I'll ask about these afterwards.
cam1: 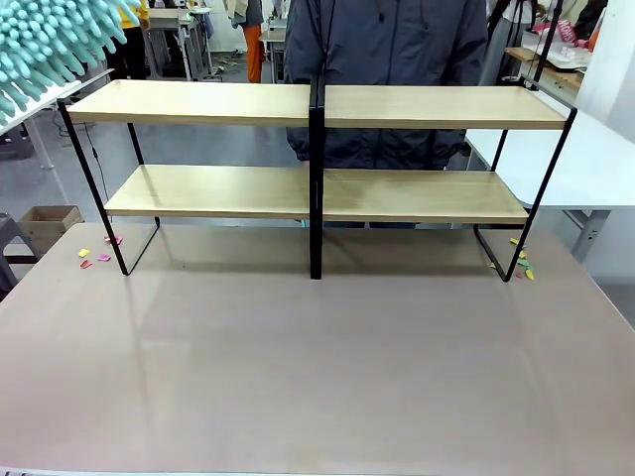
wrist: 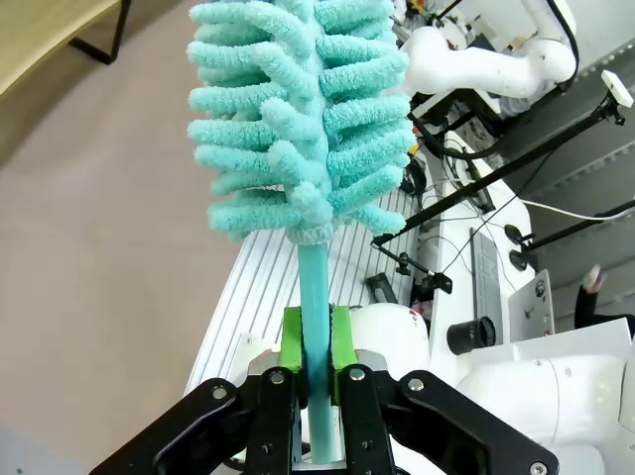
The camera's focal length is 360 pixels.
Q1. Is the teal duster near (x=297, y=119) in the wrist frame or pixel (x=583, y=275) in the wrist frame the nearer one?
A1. the teal duster near (x=297, y=119) in the wrist frame

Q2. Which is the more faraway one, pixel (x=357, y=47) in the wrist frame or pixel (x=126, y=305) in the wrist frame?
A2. pixel (x=126, y=305) in the wrist frame

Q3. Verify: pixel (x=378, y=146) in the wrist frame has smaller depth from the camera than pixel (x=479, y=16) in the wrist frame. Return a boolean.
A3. true

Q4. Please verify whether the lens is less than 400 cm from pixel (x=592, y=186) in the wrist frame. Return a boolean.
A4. true

